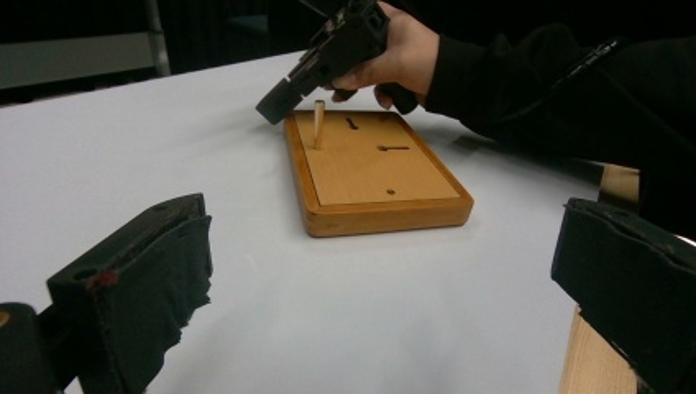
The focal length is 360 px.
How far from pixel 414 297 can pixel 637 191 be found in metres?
0.31

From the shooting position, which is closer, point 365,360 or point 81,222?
point 365,360

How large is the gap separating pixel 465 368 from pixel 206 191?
207mm

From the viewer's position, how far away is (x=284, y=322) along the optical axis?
0.18m

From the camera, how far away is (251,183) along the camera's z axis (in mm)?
280

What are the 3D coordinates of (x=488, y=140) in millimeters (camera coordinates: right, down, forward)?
(155, -63, 392)

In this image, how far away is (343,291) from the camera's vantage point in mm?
199

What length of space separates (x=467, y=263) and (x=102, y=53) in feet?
5.96

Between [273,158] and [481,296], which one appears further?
[273,158]

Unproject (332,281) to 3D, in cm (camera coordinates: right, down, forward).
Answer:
(-0.9, 4.8, 20.5)

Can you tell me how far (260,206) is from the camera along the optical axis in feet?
0.84

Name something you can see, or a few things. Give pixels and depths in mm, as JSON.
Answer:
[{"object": "board", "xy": [378, 174], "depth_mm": 268}, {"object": "short wooden peg", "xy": [319, 123], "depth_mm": 286}]

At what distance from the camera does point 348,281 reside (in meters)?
0.21

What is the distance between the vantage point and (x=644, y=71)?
0.28m

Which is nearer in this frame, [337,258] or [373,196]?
[337,258]

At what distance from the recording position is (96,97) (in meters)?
0.39

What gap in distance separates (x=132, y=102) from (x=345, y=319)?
0.35m

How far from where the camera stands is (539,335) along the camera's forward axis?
18.8cm
